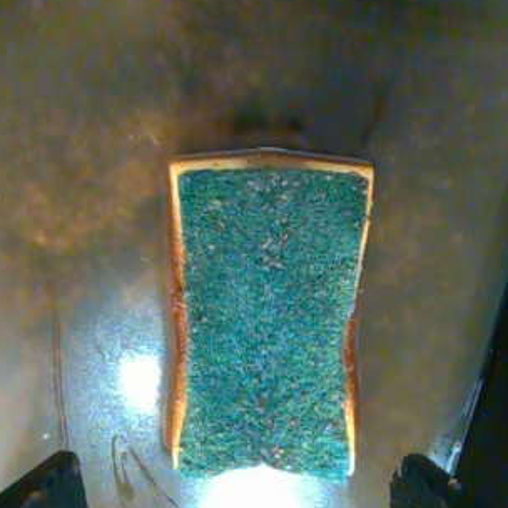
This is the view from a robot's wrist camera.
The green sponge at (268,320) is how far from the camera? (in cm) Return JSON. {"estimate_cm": 13.9}
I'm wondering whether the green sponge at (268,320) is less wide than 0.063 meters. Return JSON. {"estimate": true}
